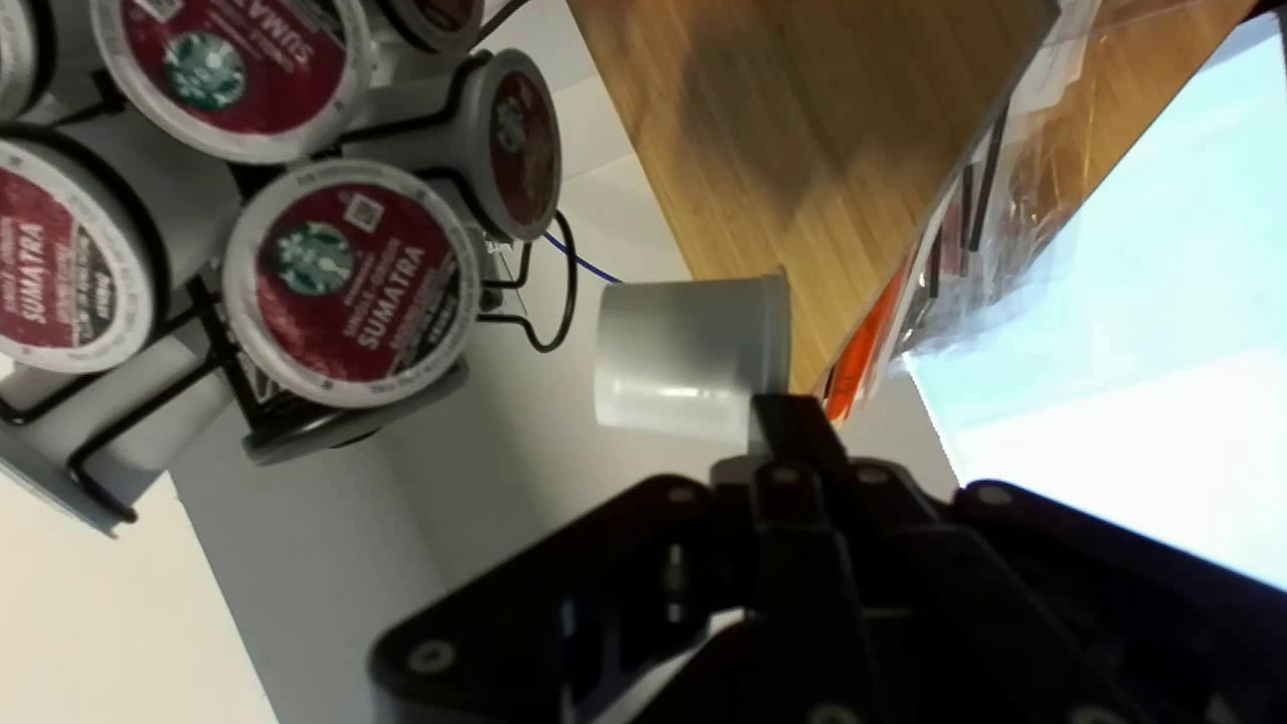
> For grasp planning: is the width of the pod less than 3cm? Yes or no?
No.
> would the wooden stand at <764, 232> travel farther from the camera or closer to it on its way to the pod?
closer
> Relative to the pod, is the wooden stand at <764, 232> up or down in the image?
up
